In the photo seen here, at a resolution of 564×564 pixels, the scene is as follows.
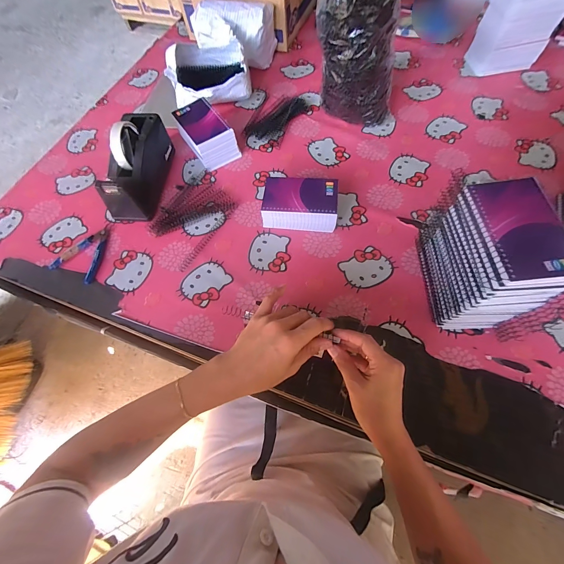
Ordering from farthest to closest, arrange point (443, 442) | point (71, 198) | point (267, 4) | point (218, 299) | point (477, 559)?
point (267, 4), point (71, 198), point (218, 299), point (443, 442), point (477, 559)

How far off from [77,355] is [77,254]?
1079 millimetres

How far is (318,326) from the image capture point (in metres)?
0.354

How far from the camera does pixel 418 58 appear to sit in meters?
0.795

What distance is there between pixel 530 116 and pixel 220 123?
69.0 cm

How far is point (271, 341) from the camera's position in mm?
344

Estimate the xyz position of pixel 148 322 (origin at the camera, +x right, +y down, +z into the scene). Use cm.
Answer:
(-22.4, 6.7, 50.0)

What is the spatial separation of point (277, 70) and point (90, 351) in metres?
1.389

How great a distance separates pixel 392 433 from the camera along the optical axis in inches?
13.46

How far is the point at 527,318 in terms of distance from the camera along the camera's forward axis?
387mm

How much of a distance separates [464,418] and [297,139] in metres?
0.615

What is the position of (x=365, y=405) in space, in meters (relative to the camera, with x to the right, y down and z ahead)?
(0.097, 0.144, 0.348)

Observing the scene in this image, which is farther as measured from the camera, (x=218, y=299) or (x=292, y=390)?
(x=218, y=299)

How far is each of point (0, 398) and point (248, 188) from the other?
1.338 meters

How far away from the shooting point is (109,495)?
1.086 m

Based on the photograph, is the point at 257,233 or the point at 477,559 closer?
the point at 477,559

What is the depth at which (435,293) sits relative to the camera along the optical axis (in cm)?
46.3

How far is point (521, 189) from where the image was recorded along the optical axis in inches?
13.95

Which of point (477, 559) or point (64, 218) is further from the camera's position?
point (64, 218)

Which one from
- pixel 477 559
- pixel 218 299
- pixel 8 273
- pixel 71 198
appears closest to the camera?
pixel 477 559

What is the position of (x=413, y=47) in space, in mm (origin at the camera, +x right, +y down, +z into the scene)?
(364, -648, 826)

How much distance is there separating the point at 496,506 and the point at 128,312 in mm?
1320

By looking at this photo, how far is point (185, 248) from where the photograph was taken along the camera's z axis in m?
0.557
